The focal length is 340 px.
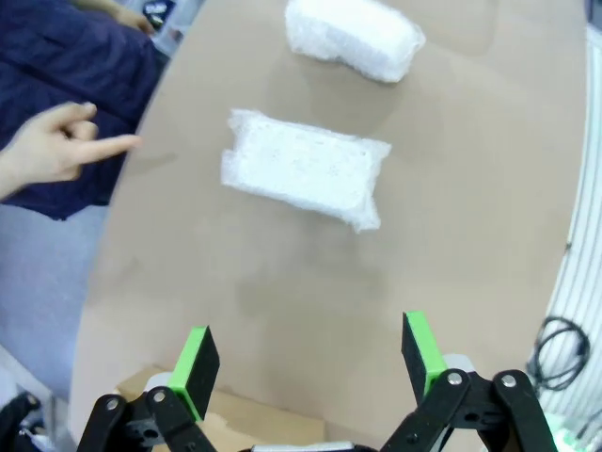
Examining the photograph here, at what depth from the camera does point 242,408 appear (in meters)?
0.36

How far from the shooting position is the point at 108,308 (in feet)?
1.36

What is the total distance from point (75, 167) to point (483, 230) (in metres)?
0.46

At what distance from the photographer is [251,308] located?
0.40 meters

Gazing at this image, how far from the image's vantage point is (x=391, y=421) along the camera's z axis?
373mm

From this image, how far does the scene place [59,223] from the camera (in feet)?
4.75

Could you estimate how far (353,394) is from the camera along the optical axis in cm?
37.9

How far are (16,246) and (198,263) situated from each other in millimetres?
1899

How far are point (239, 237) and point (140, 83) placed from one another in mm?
359

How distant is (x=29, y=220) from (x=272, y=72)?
1859 millimetres

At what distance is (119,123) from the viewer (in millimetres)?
500

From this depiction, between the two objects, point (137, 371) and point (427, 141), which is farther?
point (137, 371)

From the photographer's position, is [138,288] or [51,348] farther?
[51,348]

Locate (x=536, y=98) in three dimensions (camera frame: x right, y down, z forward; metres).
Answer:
(0.316, -0.182, 0.366)

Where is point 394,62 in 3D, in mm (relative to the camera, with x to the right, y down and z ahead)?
(96, -181, 328)

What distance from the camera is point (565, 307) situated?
47.4cm

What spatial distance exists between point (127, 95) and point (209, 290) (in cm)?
36.1

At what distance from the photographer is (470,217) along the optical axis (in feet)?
1.23

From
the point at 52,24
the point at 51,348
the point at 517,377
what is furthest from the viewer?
the point at 51,348

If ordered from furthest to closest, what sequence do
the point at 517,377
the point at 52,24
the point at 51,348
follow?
the point at 51,348
the point at 52,24
the point at 517,377

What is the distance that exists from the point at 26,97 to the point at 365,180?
441 mm

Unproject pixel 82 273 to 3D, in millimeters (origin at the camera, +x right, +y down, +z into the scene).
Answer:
(-1079, 203, 1407)

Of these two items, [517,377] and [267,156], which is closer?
[517,377]
